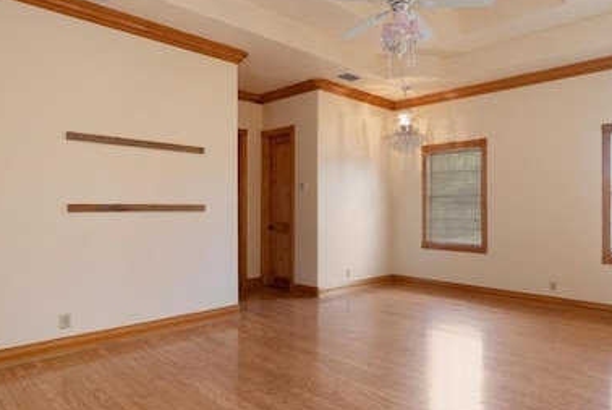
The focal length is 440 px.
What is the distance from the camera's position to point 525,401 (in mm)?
2730

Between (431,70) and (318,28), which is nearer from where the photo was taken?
(318,28)

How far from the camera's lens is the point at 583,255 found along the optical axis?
5.09m

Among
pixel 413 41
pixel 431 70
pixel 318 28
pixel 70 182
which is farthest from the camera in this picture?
pixel 431 70

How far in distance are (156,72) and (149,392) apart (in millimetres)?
2890

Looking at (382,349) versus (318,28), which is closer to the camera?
(382,349)

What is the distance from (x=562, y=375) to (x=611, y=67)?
3662mm

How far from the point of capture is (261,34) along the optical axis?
4.35 meters

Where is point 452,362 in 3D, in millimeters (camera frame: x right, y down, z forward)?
(1169, 1249, 3443)

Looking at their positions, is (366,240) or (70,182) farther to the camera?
(366,240)

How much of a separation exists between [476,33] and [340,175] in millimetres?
2476

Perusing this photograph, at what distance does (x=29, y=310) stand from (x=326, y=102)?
417cm

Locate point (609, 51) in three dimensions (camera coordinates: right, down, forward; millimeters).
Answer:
(3330, -1686, 4701)

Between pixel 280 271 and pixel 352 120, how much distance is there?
8.09 ft

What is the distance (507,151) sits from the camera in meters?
5.77

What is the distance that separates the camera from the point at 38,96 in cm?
355

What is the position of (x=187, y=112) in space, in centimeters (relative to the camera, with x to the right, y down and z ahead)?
(-121, -95, 449)

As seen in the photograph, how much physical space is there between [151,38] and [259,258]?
361 centimetres

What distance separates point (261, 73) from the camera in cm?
563

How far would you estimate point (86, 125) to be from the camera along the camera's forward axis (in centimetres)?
381

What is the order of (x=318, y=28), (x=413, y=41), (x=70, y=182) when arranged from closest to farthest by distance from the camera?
(x=413, y=41) < (x=70, y=182) < (x=318, y=28)

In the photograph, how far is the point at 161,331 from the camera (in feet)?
13.9

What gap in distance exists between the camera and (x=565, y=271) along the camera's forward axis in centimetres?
522
